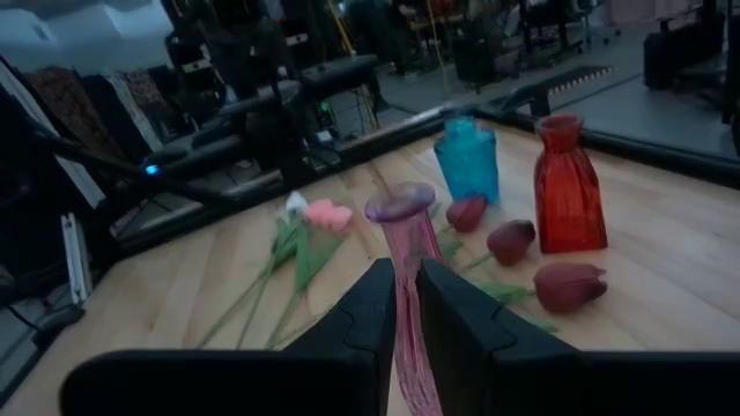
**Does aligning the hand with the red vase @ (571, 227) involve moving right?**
Yes.

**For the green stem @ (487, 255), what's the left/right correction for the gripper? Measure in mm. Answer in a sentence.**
The lateral offset of the green stem @ (487, 255) from the gripper fingertips is 95 mm right.

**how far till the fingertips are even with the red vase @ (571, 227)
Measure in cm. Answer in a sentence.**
Depth-wise, along the approach, the red vase @ (571, 227) lies in front of the fingers by 18.8 cm.

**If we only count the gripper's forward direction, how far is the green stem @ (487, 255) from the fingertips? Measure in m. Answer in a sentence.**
Only counting the approach direction, the green stem @ (487, 255) is forward of the fingertip plane by 0.215 m.

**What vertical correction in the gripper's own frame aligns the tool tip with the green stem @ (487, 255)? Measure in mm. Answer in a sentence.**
The gripper's vertical error to the green stem @ (487, 255), expressed in its own frame, is 107 mm down.

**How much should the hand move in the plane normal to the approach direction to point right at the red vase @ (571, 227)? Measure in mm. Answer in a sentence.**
To center the red vase @ (571, 227) on the tool axis, the gripper moves 154 mm right and 66 mm down.

